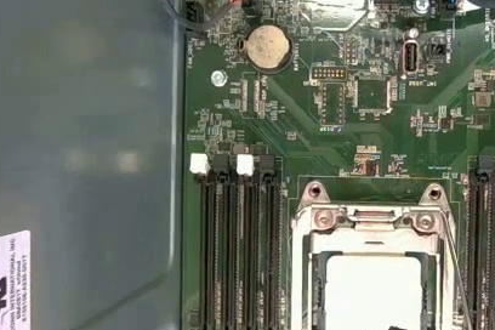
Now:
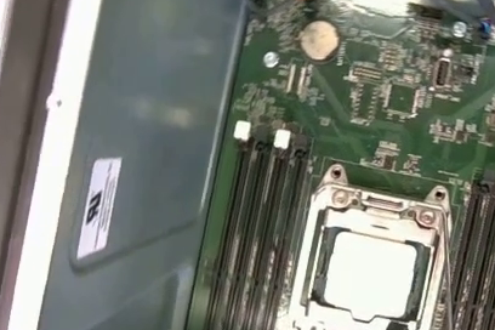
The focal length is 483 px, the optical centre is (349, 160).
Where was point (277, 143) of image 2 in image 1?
[240, 170]
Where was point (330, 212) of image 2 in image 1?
[316, 236]
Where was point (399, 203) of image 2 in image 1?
[391, 211]
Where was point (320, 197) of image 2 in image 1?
[302, 221]
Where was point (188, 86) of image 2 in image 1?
[117, 126]
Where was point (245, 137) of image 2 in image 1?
[204, 170]
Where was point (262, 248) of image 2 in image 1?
[248, 289]
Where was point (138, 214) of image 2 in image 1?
[77, 287]
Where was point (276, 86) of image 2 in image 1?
[230, 107]
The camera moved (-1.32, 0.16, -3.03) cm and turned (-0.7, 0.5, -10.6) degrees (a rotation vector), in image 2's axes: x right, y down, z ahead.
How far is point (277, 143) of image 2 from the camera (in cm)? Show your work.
Match in image 1: (240, 170)
Lens distortion: small
With the camera's turn undone = (240, 170) rotated by (0.7, -0.5, 10.6) degrees = (236, 143)
Parallax in x = 236 - 277 = -41 px
Pixels from centre = 236 - 349 = -113 px
Depth = (focal length * move right - pixels from centre * move ahead) / parallax = (483 * (-1.32) - (-113) * (-3.03)) / (-41) = (-637.56 - 342.39) / (-41) = -979.95 / (-41) = 23.9 cm
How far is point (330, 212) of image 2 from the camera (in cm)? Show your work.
Match in image 1: (316, 236)
Lens distortion: small
With the camera's turn undone = (316, 236) rotated by (0.7, -0.5, 10.6) degrees = (299, 222)
Parallax in x = 299 - 330 = -31 px
Pixels from centre = 299 - 349 = -50 px
Depth = (focal length * move right - pixels from centre * move ahead) / parallax = (483 * (-1.32) - (-50) * (-3.03)) / (-31) = (-637.56 - 151.5) / (-31) = -789.06 / (-31) = 25.5 cm
